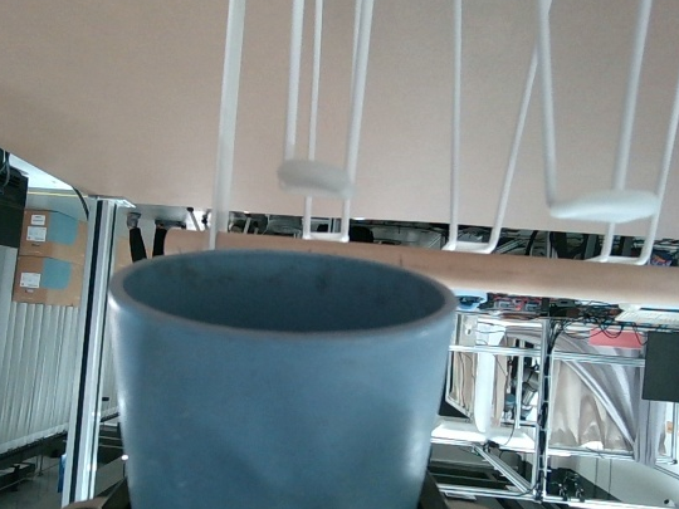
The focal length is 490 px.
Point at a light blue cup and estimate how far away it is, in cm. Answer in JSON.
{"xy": [279, 376], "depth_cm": 8.1}
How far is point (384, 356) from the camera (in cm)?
8.5
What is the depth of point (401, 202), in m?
0.739
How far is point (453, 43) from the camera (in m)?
0.326
